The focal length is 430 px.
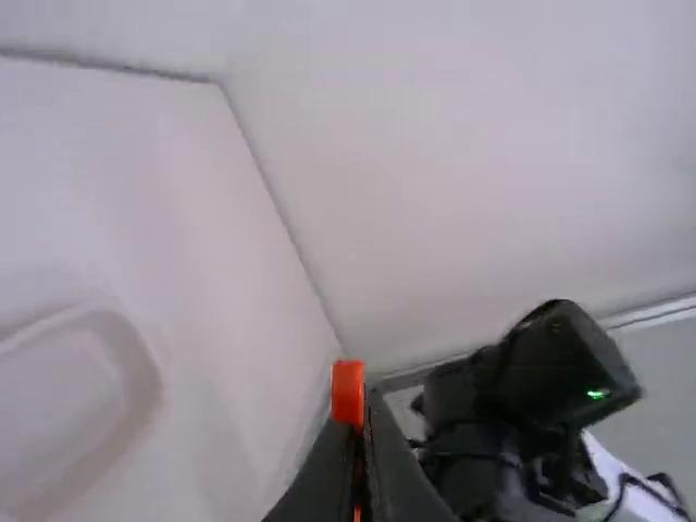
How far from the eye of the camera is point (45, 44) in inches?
19.67

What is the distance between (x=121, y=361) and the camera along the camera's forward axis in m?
0.450

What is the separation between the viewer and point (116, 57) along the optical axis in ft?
2.015

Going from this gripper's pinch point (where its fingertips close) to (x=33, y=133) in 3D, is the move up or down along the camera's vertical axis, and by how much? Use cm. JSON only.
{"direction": "up", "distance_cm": 17.8}

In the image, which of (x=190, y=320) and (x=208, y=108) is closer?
(x=190, y=320)

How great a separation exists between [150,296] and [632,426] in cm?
102.4

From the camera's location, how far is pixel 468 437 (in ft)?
0.791

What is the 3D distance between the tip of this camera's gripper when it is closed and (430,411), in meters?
0.186

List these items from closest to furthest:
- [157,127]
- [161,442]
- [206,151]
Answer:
[161,442] → [157,127] → [206,151]

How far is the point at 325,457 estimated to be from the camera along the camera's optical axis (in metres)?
0.067

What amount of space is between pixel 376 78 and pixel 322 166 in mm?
213

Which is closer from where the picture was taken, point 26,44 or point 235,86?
point 26,44

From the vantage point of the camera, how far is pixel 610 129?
801 millimetres

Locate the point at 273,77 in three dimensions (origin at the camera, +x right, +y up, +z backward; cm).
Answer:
(-17.6, 39.4, -88.8)

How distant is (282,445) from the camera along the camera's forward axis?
0.690 meters

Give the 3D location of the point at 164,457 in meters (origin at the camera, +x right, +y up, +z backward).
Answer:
(-0.217, -0.217, -0.475)

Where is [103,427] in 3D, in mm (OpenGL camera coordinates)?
(-252, -162, -418)

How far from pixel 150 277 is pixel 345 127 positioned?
1.716 ft

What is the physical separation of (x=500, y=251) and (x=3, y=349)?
83.6 centimetres

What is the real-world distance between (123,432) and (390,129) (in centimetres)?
70.7

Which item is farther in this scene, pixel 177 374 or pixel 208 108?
pixel 208 108

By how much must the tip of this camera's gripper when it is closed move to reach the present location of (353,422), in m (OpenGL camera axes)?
(-0.001, 0.005, 0.015)

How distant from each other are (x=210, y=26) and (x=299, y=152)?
316 millimetres

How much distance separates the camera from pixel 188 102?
0.776 metres

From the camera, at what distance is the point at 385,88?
0.853 metres

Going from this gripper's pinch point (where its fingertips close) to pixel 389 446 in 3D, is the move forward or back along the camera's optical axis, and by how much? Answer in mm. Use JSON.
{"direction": "back", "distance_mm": 25}

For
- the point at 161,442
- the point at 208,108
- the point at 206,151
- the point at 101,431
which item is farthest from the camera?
the point at 208,108
